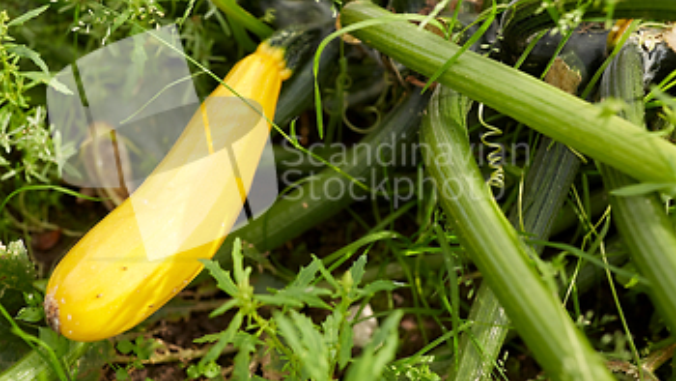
Wider than 140 mm? I mean the ripe yellow squash at 172,211. Return a boolean.
False
Distance of the ripe yellow squash at 172,211 relative to the thick green stem at 528,289?
190 mm
What length does the ripe yellow squash at 172,211 have?
It's about 193 mm long.
What is the depth value of the ripe yellow squash at 172,211?
450 mm, roughly.
